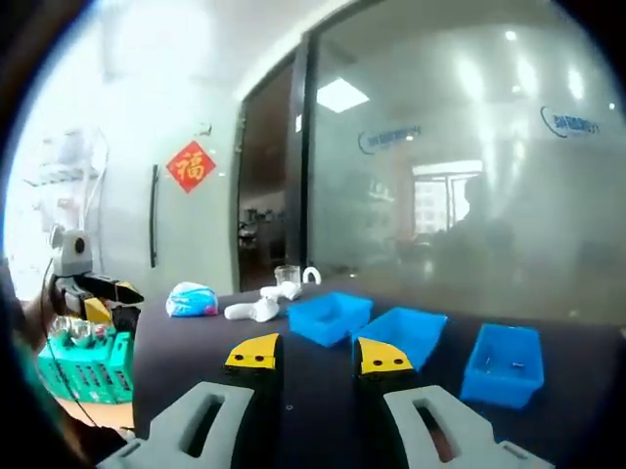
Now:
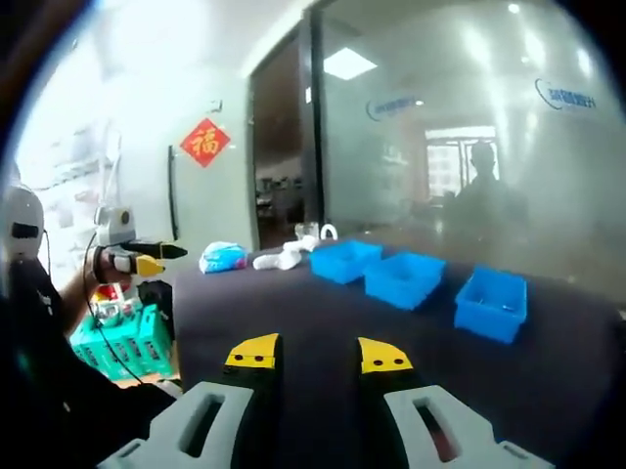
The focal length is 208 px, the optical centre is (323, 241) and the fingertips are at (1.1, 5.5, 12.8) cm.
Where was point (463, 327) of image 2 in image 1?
[469, 398]
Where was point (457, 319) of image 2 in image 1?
[463, 391]
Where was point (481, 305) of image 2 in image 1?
[491, 374]
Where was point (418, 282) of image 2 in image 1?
[416, 346]
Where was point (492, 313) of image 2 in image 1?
[504, 382]
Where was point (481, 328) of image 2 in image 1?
[491, 397]
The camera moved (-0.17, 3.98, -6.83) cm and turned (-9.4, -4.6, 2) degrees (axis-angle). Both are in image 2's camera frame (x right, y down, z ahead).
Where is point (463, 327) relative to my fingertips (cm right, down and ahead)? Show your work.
In image 1: (469, 398)
Lens distortion: too large to triangulate
Depth ≈ 24.7 cm
Right of the camera ≈ 21.4 cm
Down from the camera ≈ 13.3 cm
Offset = (right, down, depth) - fingertips = (21.4, 13.3, 24.7) - (1.1, 5.5, 12.8) = (20.3, 7.8, 11.9) cm
Between the fingers? no
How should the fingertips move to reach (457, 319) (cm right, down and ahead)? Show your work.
In image 1: (463, 391)
Lens distortion: too large to triangulate
Depth ≈ 25.5 cm
Right of the camera ≈ 20.5 cm
Down from the camera ≈ 12.0 cm
Offset = (right, down, depth) - fingertips = (20.5, 12.0, 25.5) - (1.1, 5.5, 12.8) = (19.4, 6.5, 12.7) cm
Between the fingers? no
